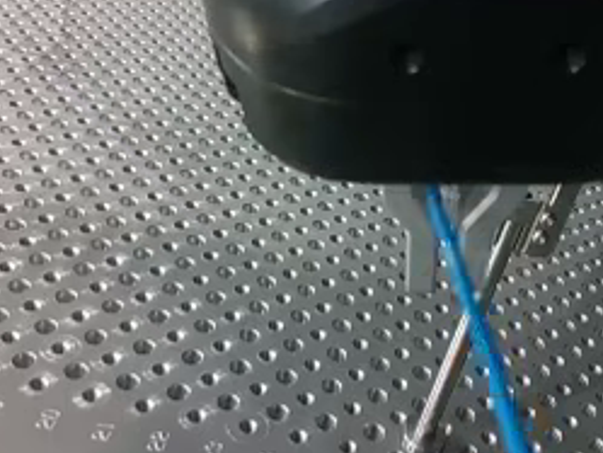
Hey, which is nearer the camera, the surface at column 563, row 383 or the point at pixel column 449, row 383? Use a full sentence.
The point at pixel column 449, row 383 is nearer the lens.
Guess how far the surface at column 354, row 398 is from the lens. Give it in mm. Tell me briefly.
Looks like 312 millimeters.
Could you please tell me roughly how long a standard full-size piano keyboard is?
A standard 88-key piano keyboard is roughly 1.2 metres long.
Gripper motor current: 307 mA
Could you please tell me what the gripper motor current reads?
The gripper motor current reads 307 mA.
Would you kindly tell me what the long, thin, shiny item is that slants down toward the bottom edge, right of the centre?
It is a slender metal rod.
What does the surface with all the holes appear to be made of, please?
Bare, silvery metal
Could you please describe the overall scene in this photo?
A dark, rounded housing fills the top of the view, with metal gripper parts extending below it. A blue cable-like strand and a slender metal rod cross in front of a metal surface. That surface is covered in rows of small round holes.
distance camera the surface at column 54, row 420
Give it in mm. Tell me briefly.
Maybe 280 millimeters.
